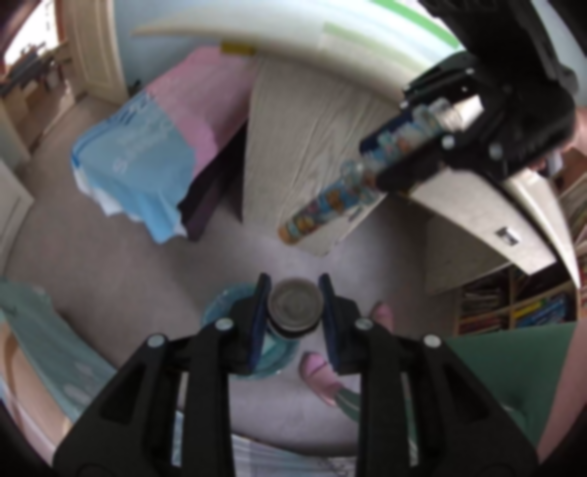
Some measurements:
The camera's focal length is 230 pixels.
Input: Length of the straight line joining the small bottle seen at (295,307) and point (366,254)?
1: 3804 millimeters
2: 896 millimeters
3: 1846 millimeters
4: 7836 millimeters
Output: 2
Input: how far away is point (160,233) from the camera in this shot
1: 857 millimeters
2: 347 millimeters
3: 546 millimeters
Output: 3
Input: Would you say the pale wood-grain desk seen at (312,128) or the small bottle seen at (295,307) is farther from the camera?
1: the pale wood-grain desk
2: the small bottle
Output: 1
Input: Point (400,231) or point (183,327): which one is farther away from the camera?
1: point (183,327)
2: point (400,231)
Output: 2
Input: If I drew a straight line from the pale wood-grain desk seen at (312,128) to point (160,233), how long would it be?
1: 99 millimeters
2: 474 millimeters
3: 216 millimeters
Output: 2
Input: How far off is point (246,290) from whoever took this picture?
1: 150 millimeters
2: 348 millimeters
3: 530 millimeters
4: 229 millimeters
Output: 3
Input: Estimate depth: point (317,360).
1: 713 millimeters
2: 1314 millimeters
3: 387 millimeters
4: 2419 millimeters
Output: 1
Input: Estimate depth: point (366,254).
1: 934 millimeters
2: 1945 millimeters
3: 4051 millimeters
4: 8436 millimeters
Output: 1
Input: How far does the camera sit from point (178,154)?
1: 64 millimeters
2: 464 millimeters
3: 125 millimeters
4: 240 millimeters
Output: 2
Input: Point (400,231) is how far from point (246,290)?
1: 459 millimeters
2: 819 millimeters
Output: 2
